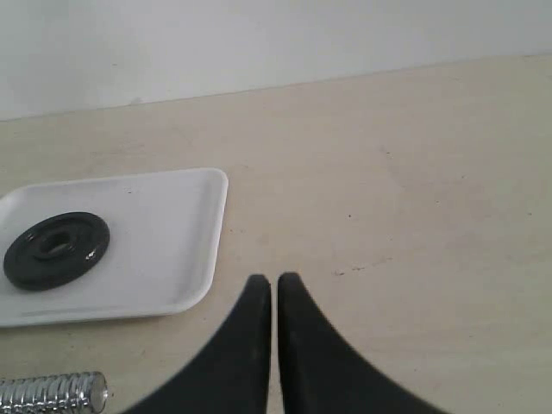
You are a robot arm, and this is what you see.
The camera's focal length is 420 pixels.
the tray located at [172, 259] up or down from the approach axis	down
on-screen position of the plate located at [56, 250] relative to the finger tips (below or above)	above
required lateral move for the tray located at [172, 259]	left
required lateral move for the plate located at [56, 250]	left
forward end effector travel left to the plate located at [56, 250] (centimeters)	25.9
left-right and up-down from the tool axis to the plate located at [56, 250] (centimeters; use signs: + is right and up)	(-20.3, -12.1)
